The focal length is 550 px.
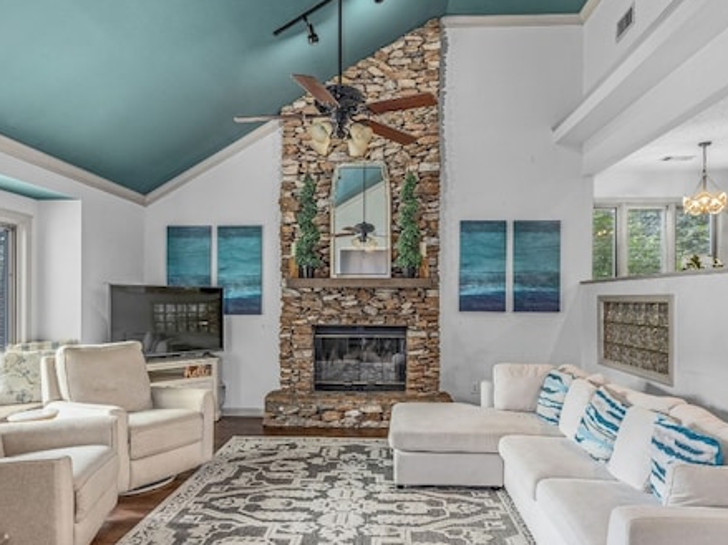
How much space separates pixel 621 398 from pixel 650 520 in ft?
5.80

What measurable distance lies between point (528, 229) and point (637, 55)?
94.9 inches

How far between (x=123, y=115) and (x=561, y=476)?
421 cm

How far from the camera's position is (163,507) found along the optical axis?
136 inches

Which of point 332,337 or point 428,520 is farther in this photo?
point 332,337

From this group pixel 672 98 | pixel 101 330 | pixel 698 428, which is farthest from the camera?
pixel 101 330

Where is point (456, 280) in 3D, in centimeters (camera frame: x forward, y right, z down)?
(610, 103, 10)

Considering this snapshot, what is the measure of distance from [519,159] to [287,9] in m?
2.93

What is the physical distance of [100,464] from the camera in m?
2.96

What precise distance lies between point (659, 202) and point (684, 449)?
18.8 feet

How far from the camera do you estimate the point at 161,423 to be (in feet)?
12.4

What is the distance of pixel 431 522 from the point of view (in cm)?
321

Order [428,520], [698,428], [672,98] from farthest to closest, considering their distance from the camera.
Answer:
[672,98] → [428,520] → [698,428]

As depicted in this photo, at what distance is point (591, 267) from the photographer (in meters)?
6.05

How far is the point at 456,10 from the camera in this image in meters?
6.04

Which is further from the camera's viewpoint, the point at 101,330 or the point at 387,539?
the point at 101,330

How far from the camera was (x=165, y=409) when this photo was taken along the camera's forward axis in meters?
4.11

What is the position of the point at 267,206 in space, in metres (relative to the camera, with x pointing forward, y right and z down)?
(6.32, -1.09, -0.75)

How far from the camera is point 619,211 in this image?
24.0 ft

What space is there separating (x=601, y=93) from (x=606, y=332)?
86.4 inches

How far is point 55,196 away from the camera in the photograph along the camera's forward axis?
195 inches

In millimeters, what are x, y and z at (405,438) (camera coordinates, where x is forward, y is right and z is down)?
(3771, 286, 1147)

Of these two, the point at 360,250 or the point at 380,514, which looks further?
the point at 360,250
